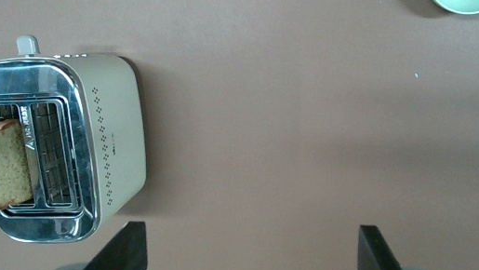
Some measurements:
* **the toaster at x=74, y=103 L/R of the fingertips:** left
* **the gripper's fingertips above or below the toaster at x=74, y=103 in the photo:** below
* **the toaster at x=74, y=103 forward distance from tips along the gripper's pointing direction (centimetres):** 28.7
